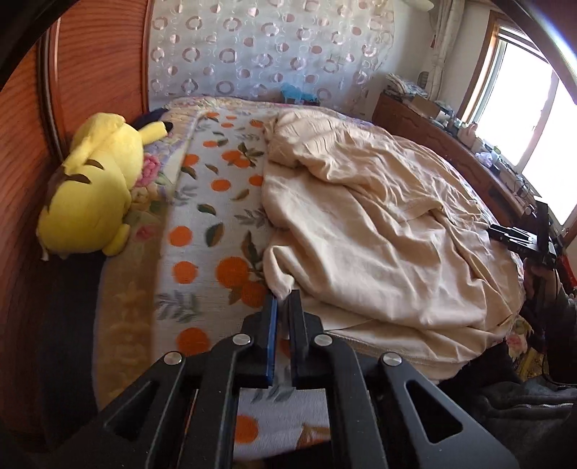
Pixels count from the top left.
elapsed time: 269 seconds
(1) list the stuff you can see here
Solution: beige cloth, bed, patterned sheet, yellow plush toy, black grippers, window, cluttered ledge
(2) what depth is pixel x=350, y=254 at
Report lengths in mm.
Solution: about 164 mm
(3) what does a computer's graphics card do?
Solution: it processes and renders the images that get shown on the screen.
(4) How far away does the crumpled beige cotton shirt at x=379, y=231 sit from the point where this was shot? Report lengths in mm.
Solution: about 196 mm
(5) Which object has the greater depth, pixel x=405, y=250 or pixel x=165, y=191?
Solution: pixel x=165, y=191
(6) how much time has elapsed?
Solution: 269 seconds have elapsed.
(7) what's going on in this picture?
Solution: a gripper is holding part of a crumpled beige cloth spread over a bed with an orange-patterned sheet, with a yellow plush toy off to the left.
